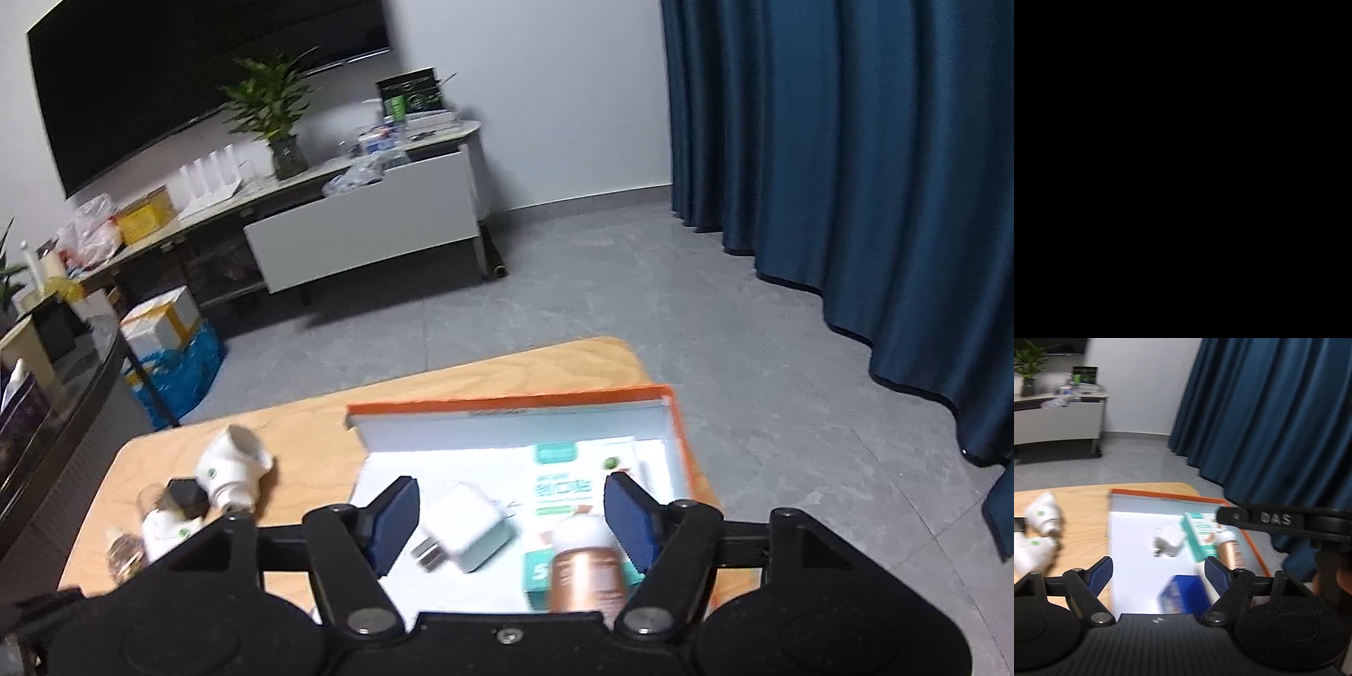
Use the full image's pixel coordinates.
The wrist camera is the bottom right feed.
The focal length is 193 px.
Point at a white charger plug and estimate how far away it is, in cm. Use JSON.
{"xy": [1168, 540], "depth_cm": 26.7}
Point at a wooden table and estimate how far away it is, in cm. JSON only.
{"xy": [1076, 499], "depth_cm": 32.7}
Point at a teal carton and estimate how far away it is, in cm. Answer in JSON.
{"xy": [1199, 535], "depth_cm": 28.5}
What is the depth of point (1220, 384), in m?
1.089
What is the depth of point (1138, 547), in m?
0.279
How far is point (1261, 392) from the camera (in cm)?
87.7
